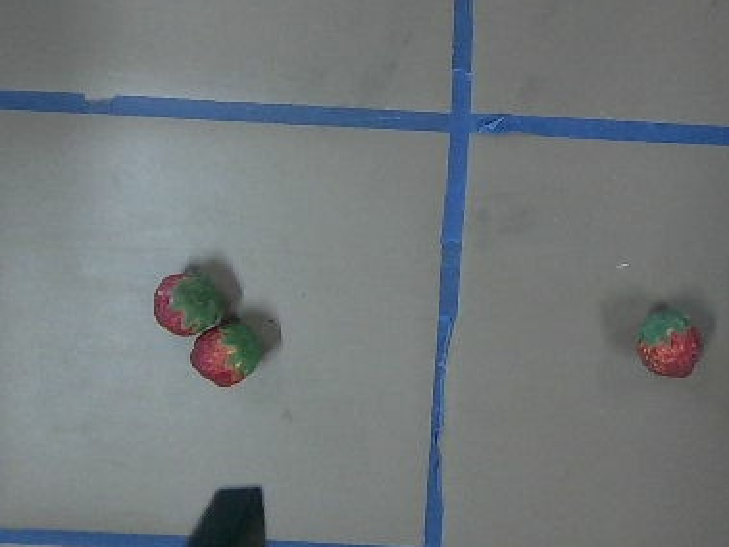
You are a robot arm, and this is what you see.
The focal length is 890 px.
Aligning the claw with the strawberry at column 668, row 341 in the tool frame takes 0.09 m right and 0.05 m down.
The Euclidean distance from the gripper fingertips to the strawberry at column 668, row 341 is 0.30 m.
